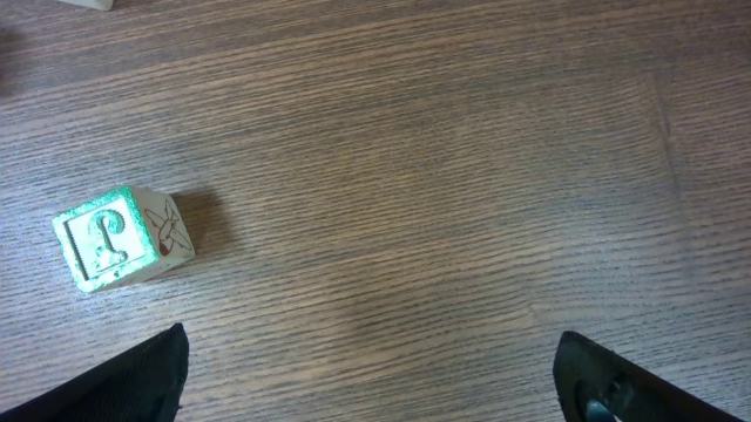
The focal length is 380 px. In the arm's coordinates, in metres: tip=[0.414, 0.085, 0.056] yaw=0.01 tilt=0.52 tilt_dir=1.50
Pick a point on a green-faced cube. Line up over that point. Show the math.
Green-faced cube: at (123, 239)
Spot straight below the gripper: (365, 305)
Offset right in the picture ≈ -0.086 m
Offset up in the picture ≈ 0.028 m
Picture right, in the arm's axes = (cos(yaw), sin(yaw)) = (cos(0.01), sin(0.01)) = (1.000, 0.010)
Picture up, in the arm's axes = (-sin(yaw), cos(yaw)) = (-0.010, 1.000)
Move = offset right × picture right + offset up × picture up = -0.086 × (1.000, 0.010) + 0.028 × (-0.010, 1.000) = (-0.086, 0.027) m
New position = tip + move = (0.414, 0.085) + (-0.086, 0.027) = (0.328, 0.112) m
Length of the move = √((-0.086)² + 0.027²) = 0.090 m
Already lined up (within 0.02 m)? 0.090 ≥ 0.02, so no
